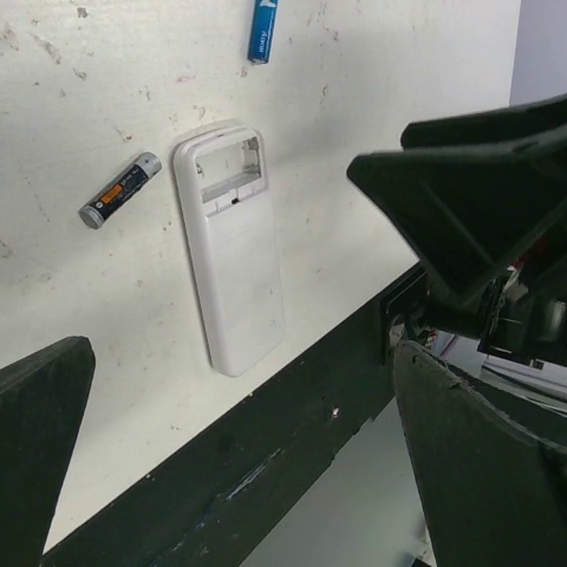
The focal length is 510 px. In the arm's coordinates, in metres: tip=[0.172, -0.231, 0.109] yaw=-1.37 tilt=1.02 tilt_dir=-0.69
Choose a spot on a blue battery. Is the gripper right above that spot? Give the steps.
Blue battery: at (256, 40)
Going straight down, the gripper lands at: (55, 282)
Offset right in the picture ~ 0.120 m
Offset up in the picture ~ 0.103 m
Picture right, in the arm's axes = (cos(yaw), sin(yaw)) = (cos(-1.37), sin(-1.37)) = (0.199, -0.980)
Picture up, in the arm's axes = (-sin(yaw), cos(yaw)) = (0.980, 0.199)
Move = offset right * picture right + offset up * picture up = 0.120 * (0.199, -0.980) + 0.103 * (0.980, 0.199) = (0.125, -0.097) m
New position = tip + move = (0.172, -0.231) + (0.125, -0.097) = (0.297, -0.328) m
Length of the move = sqrt(0.125**2 + (-0.097)**2) = 0.158 m
Lined up (within 0.02 m)? 0.158 >= 0.02, so no
